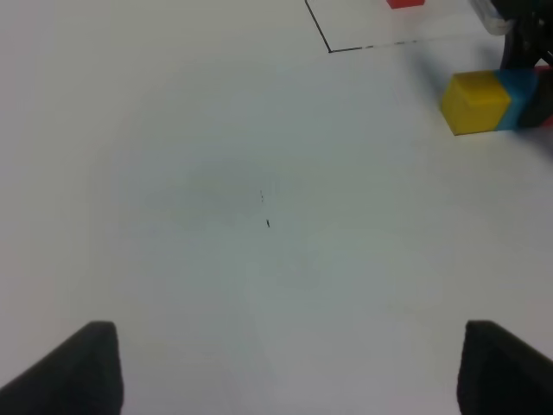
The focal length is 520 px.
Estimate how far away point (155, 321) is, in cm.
35.8
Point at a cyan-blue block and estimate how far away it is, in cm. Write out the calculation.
Position in the image: (519, 82)
Endpoints: (516, 69), (517, 128)
Apparent size = √((517 − 516)² + (128 − 69)²) = 59 px
Physical size ≈ 5.1 cm
Depth = focal length × physical size ÷ apparent size = 520 × 5.1 ÷ 59 = 44.9 cm
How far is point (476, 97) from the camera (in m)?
0.448
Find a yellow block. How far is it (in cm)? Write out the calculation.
Position in the image: (475, 103)
Endpoints: (442, 105), (510, 98)
Apparent size = √((510 − 442)² + (105 − 98)²) = 68 px
Physical size ≈ 5.8 cm
Depth = focal length × physical size ÷ apparent size = 520 × 5.8 ÷ 68 = 44.4 cm
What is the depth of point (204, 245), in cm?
39.4
